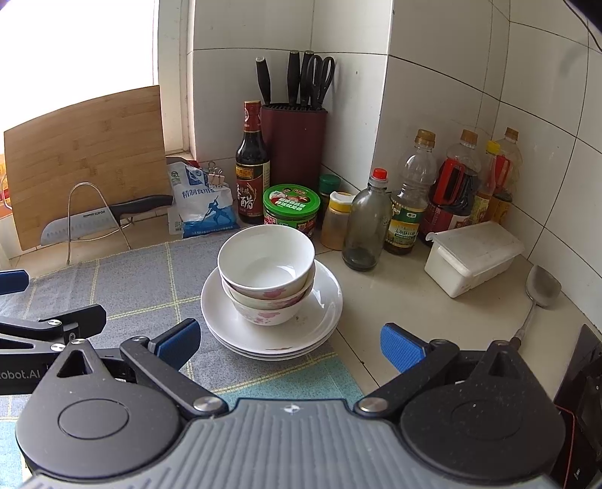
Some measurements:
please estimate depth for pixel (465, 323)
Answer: 15.4in
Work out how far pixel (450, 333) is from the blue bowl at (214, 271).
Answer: The camera can't see the blue bowl from here.
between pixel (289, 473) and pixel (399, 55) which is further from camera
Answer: pixel (399, 55)
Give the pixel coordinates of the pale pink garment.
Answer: I can't answer that: there isn't a pale pink garment in the photo.
